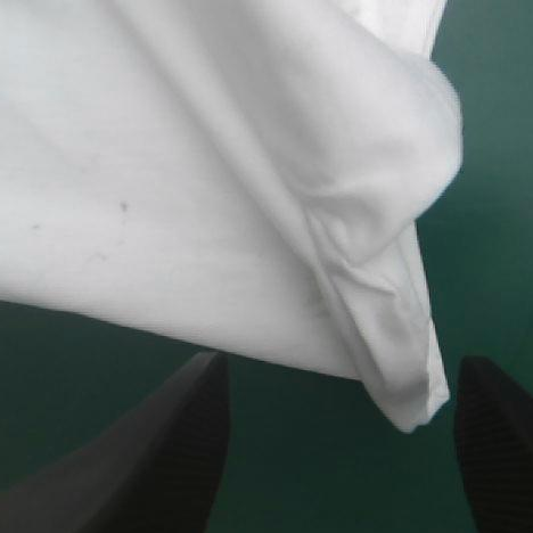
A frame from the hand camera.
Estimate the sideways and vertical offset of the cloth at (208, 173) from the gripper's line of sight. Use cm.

3.9 centimeters to the left, 3.5 centimeters up.

